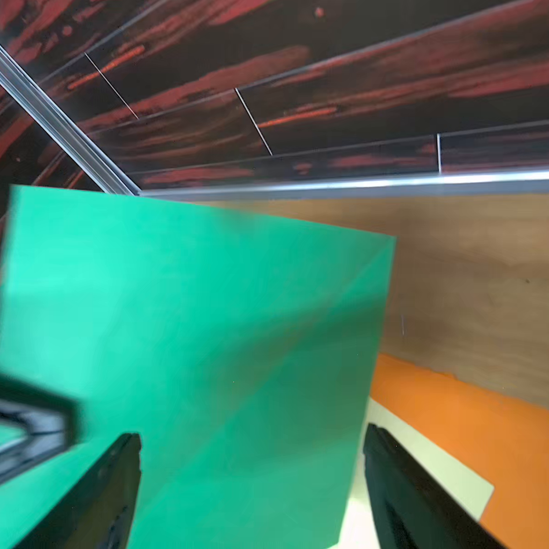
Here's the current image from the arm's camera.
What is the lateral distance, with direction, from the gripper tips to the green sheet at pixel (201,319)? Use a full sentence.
Centering the tool tip on the green sheet calls for a sideways translation of 1.8 cm left.
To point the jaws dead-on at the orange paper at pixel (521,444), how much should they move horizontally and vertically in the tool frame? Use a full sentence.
In the gripper's own frame, pointing the fingers straight at the orange paper at pixel (521,444) calls for a shift of 18.9 cm right and 10.6 cm down.
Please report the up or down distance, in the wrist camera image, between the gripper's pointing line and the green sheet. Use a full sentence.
According to the wrist camera, the green sheet sits relative to the claw's center line at 1.9 cm up.
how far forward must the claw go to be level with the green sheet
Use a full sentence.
The forward distance from the fingertips along the approach axis to the green sheet is 3.7 cm.
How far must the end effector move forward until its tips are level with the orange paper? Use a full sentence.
Depth-wise, along the approach, the orange paper lies in front of the fingers by 7.9 cm.
